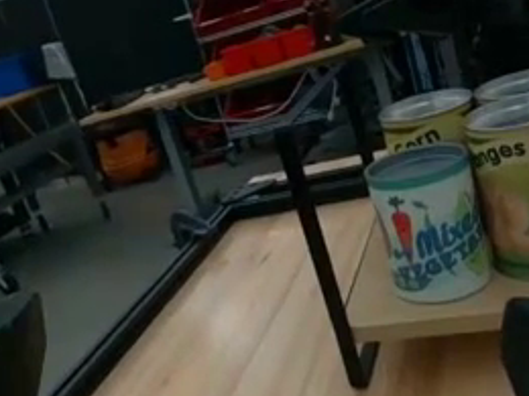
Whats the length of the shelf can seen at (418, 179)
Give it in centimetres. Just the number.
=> 10
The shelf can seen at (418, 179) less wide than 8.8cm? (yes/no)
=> yes
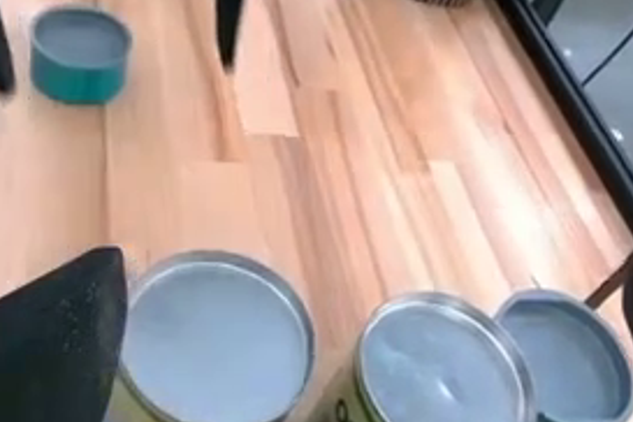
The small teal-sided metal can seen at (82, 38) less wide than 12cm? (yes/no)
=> yes
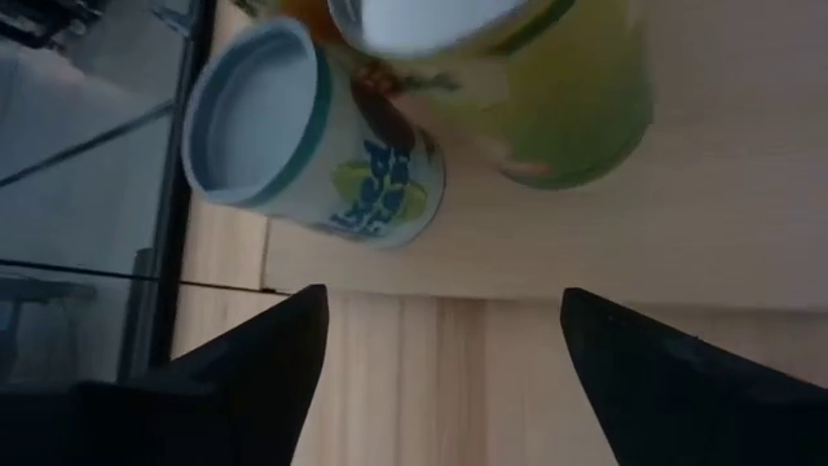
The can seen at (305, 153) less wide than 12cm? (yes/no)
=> yes
